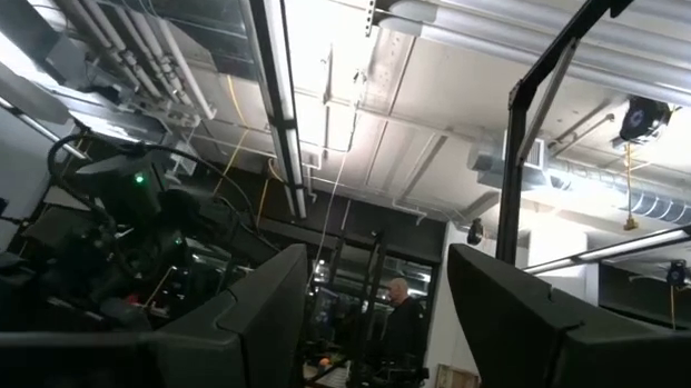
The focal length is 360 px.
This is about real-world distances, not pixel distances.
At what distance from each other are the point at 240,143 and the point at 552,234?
408.3 centimetres

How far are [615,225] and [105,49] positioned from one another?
18.276ft

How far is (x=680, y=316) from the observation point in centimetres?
470.6

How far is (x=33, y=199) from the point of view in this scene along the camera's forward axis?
4.17 m

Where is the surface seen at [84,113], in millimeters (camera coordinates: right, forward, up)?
(-3000, 4134, 919)

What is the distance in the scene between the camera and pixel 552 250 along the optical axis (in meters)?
4.35

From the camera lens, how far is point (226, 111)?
13.185 feet

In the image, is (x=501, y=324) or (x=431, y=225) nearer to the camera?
(x=501, y=324)

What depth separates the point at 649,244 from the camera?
2755 mm

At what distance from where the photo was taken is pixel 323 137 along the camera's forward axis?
12.963 feet

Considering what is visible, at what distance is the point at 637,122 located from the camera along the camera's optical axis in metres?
2.50

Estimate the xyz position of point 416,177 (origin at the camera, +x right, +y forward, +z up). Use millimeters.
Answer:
(852, 4316, 199)

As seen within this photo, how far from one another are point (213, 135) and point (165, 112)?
29.44 inches

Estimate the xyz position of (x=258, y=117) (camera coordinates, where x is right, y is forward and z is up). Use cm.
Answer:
(-95.6, 398.8, 84.5)

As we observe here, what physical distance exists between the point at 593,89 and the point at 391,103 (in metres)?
1.55

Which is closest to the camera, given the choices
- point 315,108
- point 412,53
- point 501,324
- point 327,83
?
point 501,324

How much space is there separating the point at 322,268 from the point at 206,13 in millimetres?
3264

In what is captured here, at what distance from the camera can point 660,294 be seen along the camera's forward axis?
4.85m

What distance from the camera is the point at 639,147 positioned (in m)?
2.91

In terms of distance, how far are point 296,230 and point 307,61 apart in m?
2.73

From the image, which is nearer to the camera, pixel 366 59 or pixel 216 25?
pixel 216 25

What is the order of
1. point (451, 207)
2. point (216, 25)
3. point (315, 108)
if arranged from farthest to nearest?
point (451, 207) → point (315, 108) → point (216, 25)

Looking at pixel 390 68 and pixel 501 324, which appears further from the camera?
pixel 390 68
